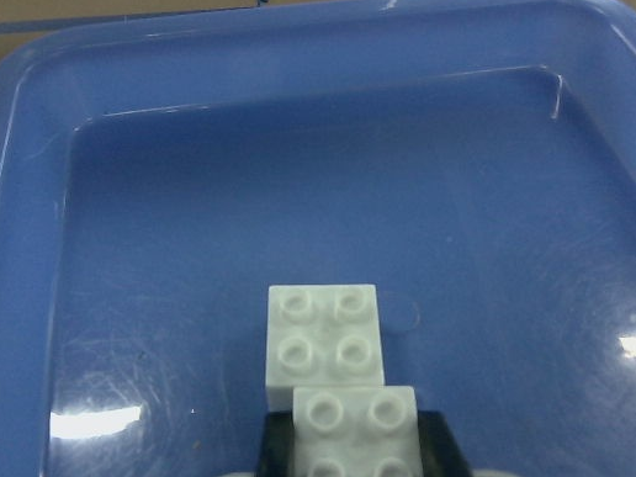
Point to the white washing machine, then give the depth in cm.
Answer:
not in frame
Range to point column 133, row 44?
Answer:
~22.9cm
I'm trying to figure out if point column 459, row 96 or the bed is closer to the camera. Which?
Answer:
no bed in view
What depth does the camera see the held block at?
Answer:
~14.0cm
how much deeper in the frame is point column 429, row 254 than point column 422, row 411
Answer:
~4.8cm
